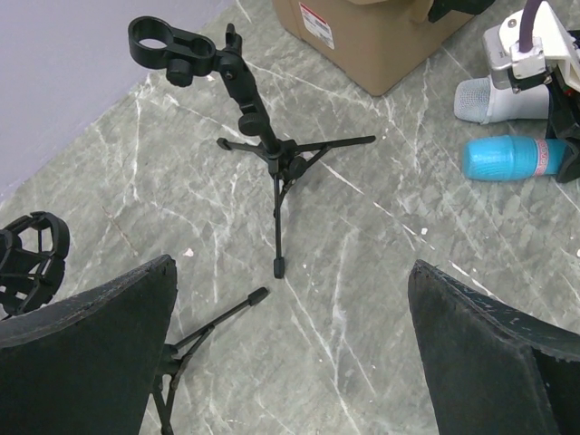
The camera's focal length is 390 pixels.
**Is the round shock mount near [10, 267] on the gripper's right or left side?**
For the round shock mount near [10, 267], it's left.

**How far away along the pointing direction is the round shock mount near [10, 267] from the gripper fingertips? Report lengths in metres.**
Around 0.054 m to go.

